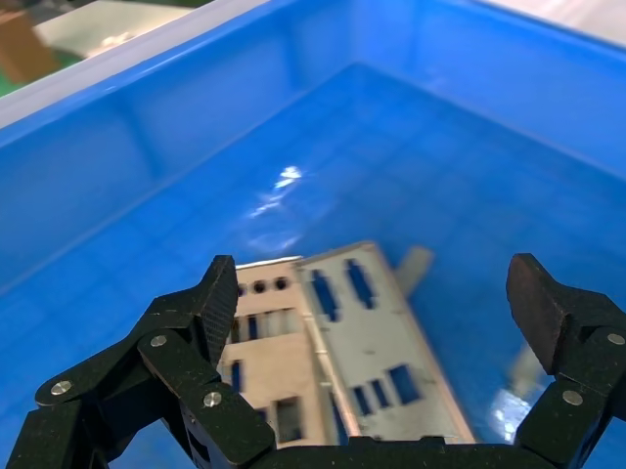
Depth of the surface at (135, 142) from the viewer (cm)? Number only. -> 25.1
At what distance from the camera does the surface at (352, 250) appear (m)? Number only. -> 0.235
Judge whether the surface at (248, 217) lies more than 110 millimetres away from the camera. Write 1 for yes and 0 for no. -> 1
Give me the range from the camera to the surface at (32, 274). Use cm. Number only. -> 24.1
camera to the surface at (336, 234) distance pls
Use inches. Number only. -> 9.7
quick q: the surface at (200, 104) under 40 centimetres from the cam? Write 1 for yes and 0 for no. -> 1
